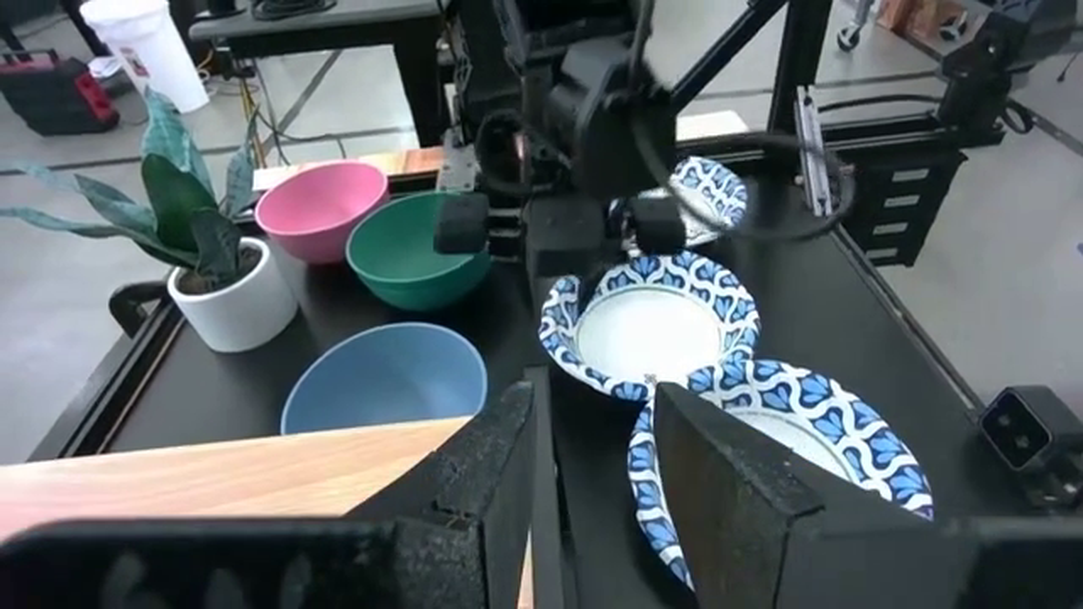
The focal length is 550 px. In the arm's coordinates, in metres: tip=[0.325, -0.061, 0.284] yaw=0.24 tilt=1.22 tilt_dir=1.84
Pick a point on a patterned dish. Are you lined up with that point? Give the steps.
Patterned dish: pixel (667, 322)
Spot straight below the gripper: below the image
Error right in the image ~ 0.078 m
Error up in the image ~ 0.312 m
Image right, in the arm's axes = (cos(yaw), sin(yaw)) = (cos(0.24), sin(0.24)) = (0.971, 0.238)
Image up, in the arm's axes = (-sin(yaw), cos(yaw)) = (-0.238, 0.971)
Move = error right * image right + error up * image up = 0.078 * (0.971, 0.238) + 0.312 * (-0.238, 0.971) = (0.001, 0.322) m
New position = tip + move = (0.325, -0.061) + (0.001, 0.322) = (0.326, 0.261) m
Length of the move = sqrt(0.001**2 + 0.322**2) = 0.322 m
Lined up (within 0.02 m)? 0.322 >= 0.02, so no
